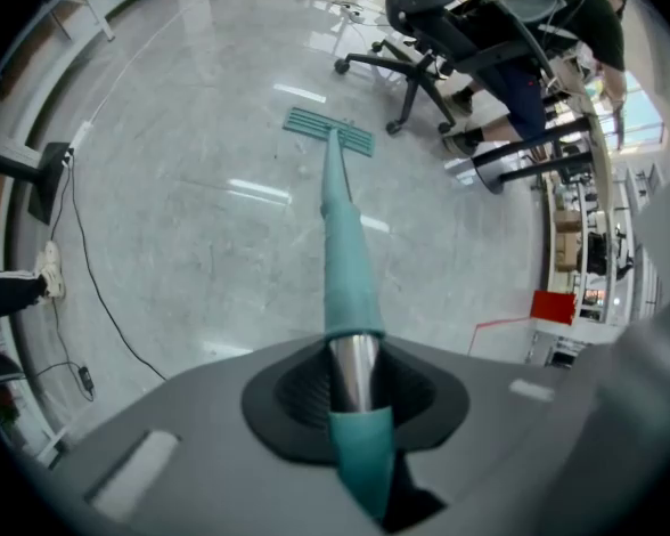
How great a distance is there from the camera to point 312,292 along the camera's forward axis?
542 millimetres

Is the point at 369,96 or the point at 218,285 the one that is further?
the point at 369,96

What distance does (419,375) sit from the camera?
52 mm

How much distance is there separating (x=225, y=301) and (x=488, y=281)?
1365mm

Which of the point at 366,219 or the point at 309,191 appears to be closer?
the point at 309,191

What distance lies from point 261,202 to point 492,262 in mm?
1331

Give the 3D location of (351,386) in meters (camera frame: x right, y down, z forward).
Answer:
(0.007, 0.053, 0.069)

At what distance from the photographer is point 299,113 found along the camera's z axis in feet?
1.480

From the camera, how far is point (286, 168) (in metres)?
0.472

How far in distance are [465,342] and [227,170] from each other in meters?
1.405

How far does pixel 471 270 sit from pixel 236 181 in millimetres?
1140

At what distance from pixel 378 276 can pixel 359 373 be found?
0.559 metres

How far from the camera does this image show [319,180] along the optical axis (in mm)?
508

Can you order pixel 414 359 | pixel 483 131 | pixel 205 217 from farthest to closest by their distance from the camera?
pixel 483 131, pixel 205 217, pixel 414 359

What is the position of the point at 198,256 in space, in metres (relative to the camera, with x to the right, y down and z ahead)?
(-0.394, -0.028, 0.427)

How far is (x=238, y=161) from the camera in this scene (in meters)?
0.425

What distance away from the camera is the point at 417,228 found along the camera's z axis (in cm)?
64.6

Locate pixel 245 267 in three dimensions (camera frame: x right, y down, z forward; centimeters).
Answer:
(-26.1, 0.1, 47.3)

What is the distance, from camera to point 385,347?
74 millimetres

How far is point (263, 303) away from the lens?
1.640 feet

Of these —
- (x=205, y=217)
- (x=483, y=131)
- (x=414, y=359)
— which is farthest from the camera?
(x=483, y=131)

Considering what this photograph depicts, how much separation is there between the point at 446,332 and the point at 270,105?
4.075 ft
